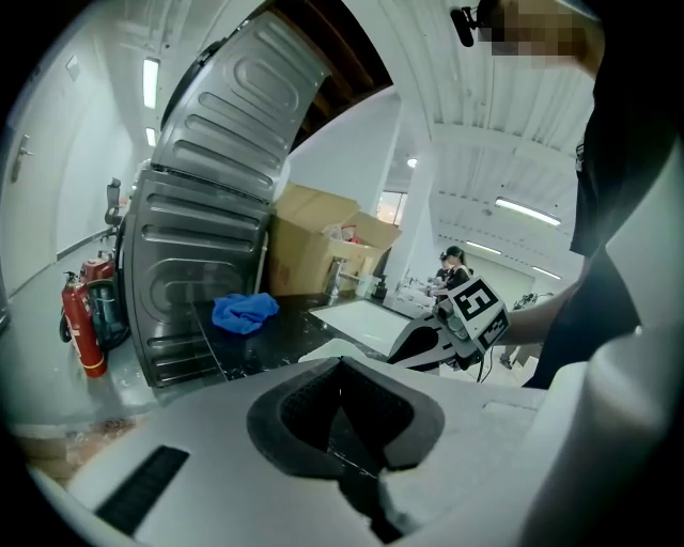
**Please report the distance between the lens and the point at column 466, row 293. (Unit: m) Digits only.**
0.21

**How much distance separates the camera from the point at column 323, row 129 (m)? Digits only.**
1.57

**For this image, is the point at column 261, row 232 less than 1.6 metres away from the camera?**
Yes.

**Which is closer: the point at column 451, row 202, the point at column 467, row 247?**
point at column 451, row 202

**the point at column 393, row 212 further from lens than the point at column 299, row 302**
Yes.

